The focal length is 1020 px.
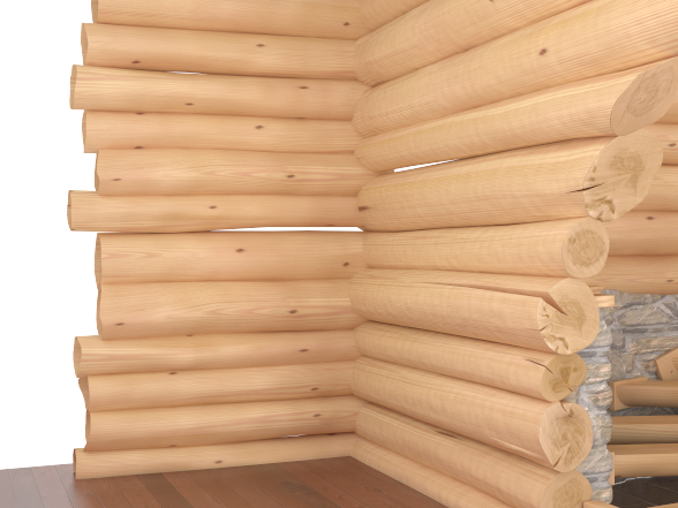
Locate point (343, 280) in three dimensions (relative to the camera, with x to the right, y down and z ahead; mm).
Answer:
(35, 233, 8966)

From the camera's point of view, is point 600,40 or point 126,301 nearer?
point 600,40

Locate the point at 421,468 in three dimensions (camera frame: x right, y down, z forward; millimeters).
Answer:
(624, 1625, 7712)

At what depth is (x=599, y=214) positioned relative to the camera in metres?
5.91

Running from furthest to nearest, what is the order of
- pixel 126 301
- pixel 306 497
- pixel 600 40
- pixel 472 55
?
1. pixel 126 301
2. pixel 306 497
3. pixel 472 55
4. pixel 600 40

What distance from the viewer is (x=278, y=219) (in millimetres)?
8746

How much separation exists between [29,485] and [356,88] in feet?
13.8

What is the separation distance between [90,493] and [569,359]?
3.79 metres

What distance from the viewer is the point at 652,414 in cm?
789

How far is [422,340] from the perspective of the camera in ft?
25.2

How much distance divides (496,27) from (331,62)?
7.71 ft

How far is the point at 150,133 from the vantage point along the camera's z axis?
830cm

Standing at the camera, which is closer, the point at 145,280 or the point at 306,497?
the point at 306,497

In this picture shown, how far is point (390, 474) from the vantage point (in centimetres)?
807

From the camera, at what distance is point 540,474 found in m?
6.20

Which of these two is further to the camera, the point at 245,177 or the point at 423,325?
the point at 245,177

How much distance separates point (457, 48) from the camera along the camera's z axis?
7.29m

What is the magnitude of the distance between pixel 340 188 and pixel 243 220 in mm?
893

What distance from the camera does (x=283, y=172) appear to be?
8624 mm

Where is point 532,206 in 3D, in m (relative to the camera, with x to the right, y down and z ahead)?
(1.20, -0.29, 6.34)

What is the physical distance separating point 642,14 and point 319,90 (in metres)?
3.98

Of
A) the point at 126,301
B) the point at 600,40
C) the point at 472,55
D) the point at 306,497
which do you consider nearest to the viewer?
the point at 600,40

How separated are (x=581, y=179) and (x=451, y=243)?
174 centimetres
